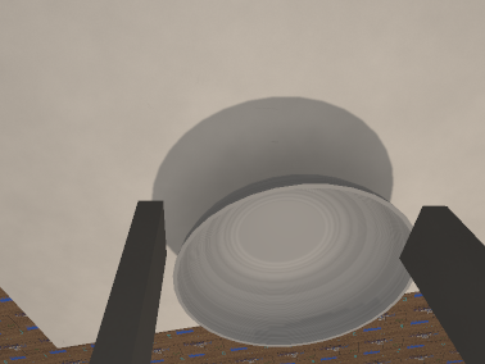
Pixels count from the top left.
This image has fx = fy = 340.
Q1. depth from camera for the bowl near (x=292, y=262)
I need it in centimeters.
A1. 31.6 cm

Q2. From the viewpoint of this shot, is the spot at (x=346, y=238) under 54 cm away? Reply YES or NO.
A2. YES

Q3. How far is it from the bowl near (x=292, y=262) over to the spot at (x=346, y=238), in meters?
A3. 0.054 m

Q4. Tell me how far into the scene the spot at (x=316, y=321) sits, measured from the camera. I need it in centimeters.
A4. 31.3 cm

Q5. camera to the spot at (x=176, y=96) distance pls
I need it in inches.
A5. 8.5 in

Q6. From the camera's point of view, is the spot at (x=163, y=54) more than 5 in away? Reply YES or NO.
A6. YES

